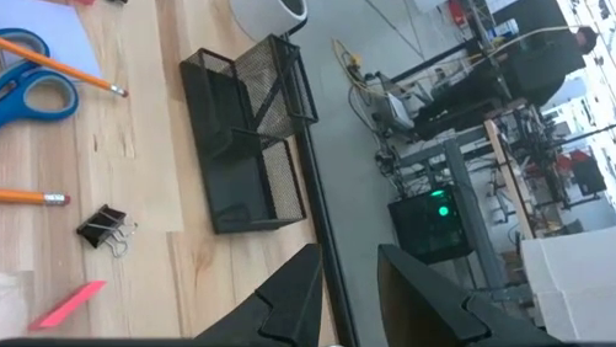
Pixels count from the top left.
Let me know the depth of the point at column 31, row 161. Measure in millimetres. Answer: Close to 302 mm.
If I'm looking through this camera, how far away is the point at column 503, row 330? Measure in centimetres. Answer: That's 6.0 cm.
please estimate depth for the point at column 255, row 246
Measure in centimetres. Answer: About 46.6 cm from the camera.
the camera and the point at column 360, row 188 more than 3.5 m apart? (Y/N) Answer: N
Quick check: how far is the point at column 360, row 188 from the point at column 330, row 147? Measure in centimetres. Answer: My estimate is 37.3 cm.
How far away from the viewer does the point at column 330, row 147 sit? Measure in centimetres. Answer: It's 255.9 cm away.
